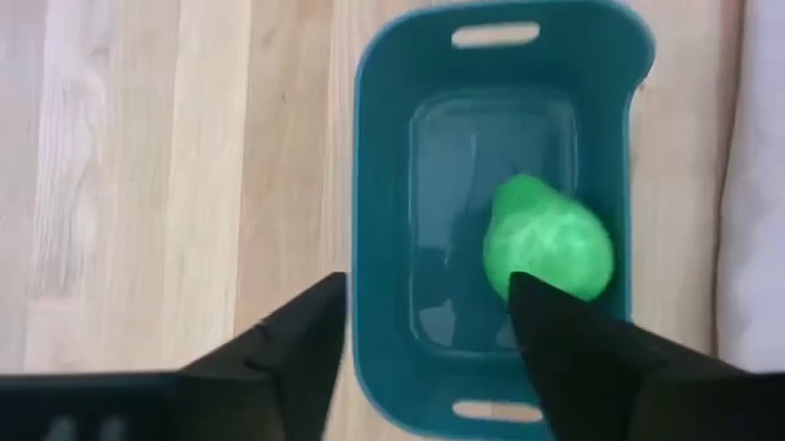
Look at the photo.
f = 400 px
left or right to line up w/ the small teal-blue rectangular plastic container at (x=382, y=195)?
Answer:
left
Along the line the hand is pointing, how far ahead of the fingertips does the small teal-blue rectangular plastic container at (x=382, y=195) lie (millimetres)? Just the number.
Answer:
66
How much do I need to move up or down, in my own frame, to center the gripper on the small teal-blue rectangular plastic container at (x=382, y=195) (millimetres)? Just the number. Use signs: + is up.
Answer:
10
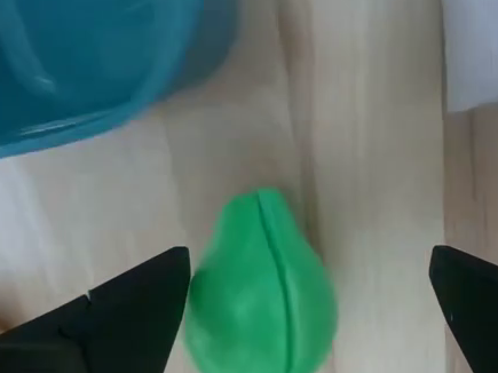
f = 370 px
left or right to line up w/ the green pear-shaped fruit?
Answer:
left
How much do I need to move up or down, in my own frame, to center the gripper on the green pear-shaped fruit (millimetres)? Just the number. Positive means up.
Answer:
-6
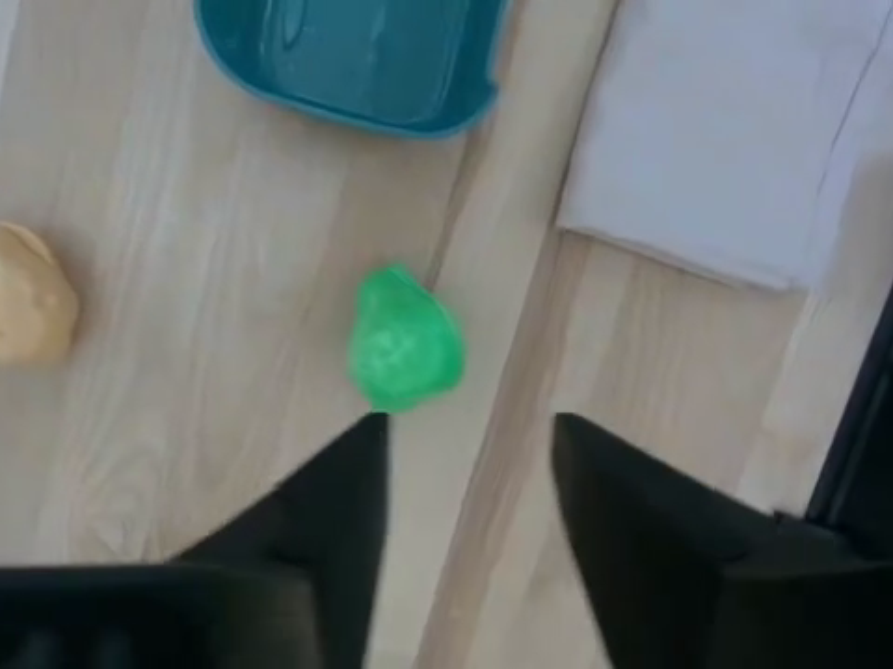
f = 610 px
left or right to line up w/ the green fruit?
Answer:
left
